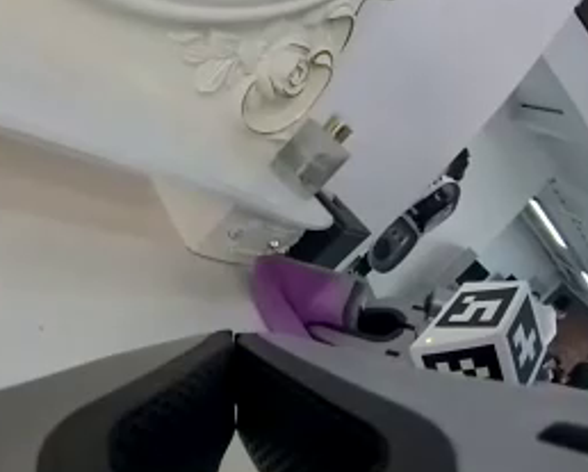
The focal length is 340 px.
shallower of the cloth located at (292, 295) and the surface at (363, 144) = the cloth located at (292, 295)
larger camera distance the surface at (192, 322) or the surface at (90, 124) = the surface at (192, 322)
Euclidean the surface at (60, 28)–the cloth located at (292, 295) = 31.8 centimeters
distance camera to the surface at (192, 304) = 27.9 centimeters
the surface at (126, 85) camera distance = 24.9 centimeters
